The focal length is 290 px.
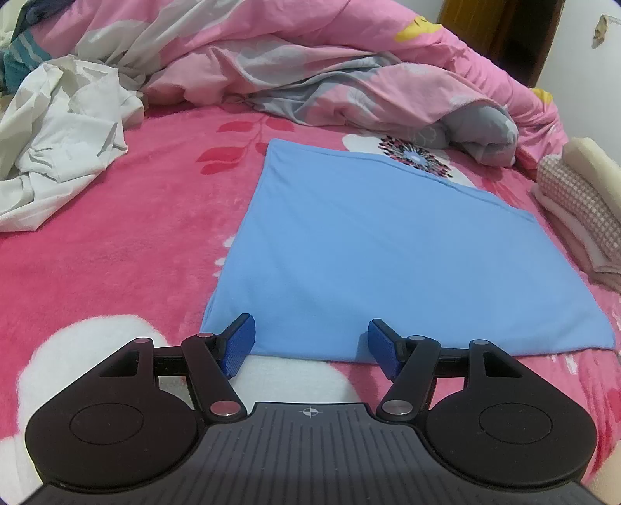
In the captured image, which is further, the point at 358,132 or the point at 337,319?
the point at 358,132

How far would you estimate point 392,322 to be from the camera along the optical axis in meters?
0.18

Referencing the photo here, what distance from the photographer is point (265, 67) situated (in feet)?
1.23

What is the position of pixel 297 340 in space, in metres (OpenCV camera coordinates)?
(-0.007, 0.049, 0.157)

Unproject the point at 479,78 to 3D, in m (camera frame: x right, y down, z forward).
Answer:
(0.387, -0.403, 0.492)

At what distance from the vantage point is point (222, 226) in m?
0.21

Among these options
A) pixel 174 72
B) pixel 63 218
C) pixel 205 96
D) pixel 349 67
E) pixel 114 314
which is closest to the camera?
pixel 114 314

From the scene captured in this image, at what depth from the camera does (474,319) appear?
0.20 m

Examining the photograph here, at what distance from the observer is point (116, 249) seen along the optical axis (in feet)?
0.56

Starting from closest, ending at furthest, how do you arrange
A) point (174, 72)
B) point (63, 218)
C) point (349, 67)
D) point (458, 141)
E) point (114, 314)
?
1. point (114, 314)
2. point (63, 218)
3. point (174, 72)
4. point (349, 67)
5. point (458, 141)

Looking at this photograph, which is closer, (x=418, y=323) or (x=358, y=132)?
(x=418, y=323)

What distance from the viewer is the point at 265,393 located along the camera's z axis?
13.2 centimetres

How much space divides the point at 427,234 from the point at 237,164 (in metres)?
0.21

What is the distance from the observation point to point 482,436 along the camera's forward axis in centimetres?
4.8

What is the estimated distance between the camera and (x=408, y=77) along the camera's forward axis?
16.60 inches

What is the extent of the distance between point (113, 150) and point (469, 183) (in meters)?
0.54

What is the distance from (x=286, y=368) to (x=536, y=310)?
0.26m

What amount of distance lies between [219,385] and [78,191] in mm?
237

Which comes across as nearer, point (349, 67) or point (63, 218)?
point (63, 218)

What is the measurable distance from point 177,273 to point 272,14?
396 millimetres

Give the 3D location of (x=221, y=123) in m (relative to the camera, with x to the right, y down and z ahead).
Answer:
(-0.128, -0.187, 0.373)

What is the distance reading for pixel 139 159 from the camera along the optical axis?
0.26 meters

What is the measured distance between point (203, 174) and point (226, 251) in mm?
115
